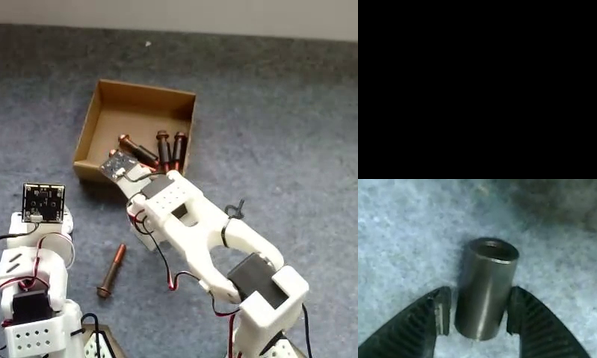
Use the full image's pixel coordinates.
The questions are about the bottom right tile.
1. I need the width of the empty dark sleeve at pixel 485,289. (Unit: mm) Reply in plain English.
The width of the empty dark sleeve at pixel 485,289 is 19 millimeters.
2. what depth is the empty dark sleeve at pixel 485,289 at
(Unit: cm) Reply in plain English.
The camera is separated from the empty dark sleeve at pixel 485,289 by 10.3 centimeters.
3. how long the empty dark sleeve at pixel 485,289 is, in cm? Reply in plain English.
End to end, the empty dark sleeve at pixel 485,289 spans about 3.8 centimeters.
